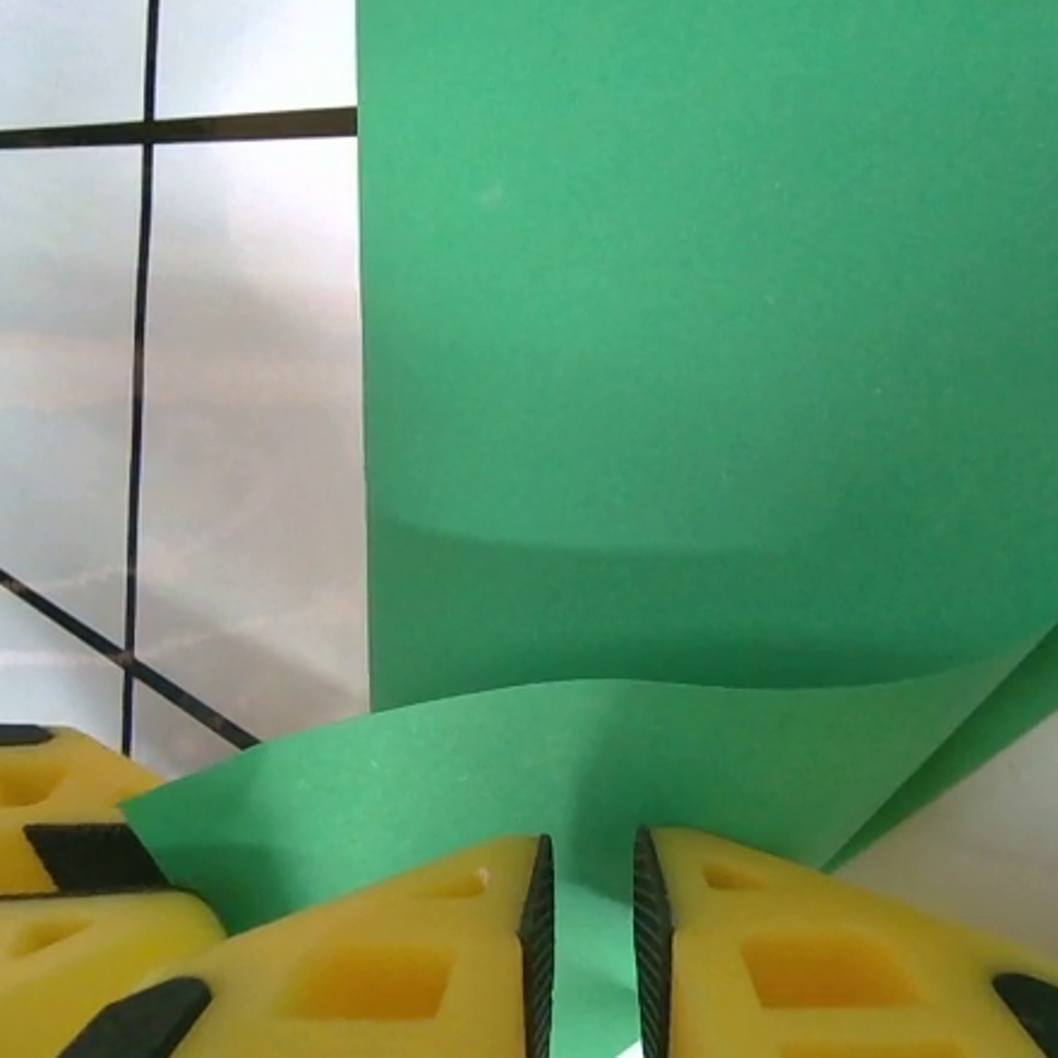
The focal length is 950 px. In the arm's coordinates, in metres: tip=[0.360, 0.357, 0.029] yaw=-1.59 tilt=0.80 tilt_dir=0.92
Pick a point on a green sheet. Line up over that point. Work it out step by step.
Green sheet: pixel (785, 257)
Spot straight below the gripper: (609, 873)
Error right in the picture ~ 0.015 m
Error up in the picture ~ 0.060 m
Picture right, in the arm's axes = (cos(yaw), sin(yaw)) = (cos(-1.59), sin(-1.59)) = (-0.019, -1.000)
Picture up, in the arm's axes = (-sin(yaw), cos(yaw)) = (1.000, -0.019)
Move = error right * picture right + error up * picture up = 0.015 * (-0.019, -1.000) + 0.060 * (1.000, -0.019) = (0.060, -0.016) m
Target = tip + move = (0.360, 0.357) + (0.060, -0.016) = (0.420, 0.341) m
Distance to move = sqrt(0.060**2 + (-0.016)**2) = 0.062 m
Lined up before moving (within 0.02 m)? 0.062 >= 0.02, so no
